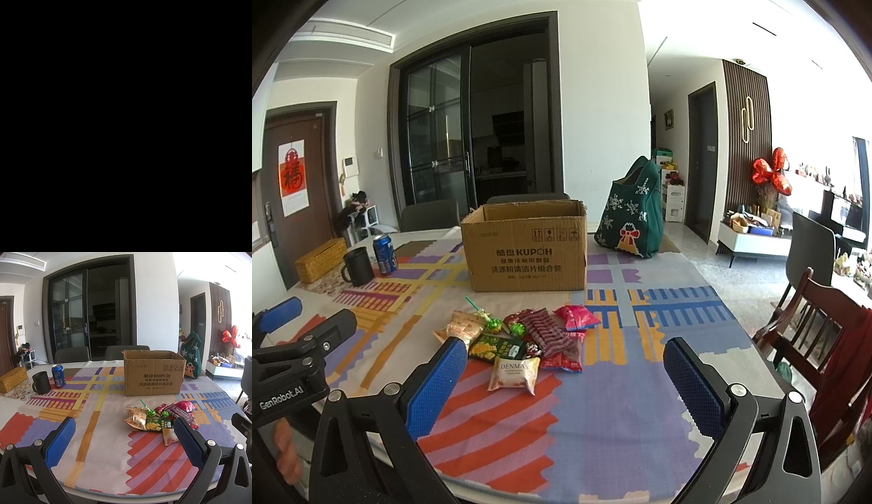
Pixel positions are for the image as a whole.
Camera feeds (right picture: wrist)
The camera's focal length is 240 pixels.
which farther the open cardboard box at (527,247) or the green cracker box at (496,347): open cardboard box
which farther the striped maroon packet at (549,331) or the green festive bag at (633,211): green festive bag
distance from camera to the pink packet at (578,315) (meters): 0.36
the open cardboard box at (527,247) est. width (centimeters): 23
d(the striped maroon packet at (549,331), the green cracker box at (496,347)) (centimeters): 8
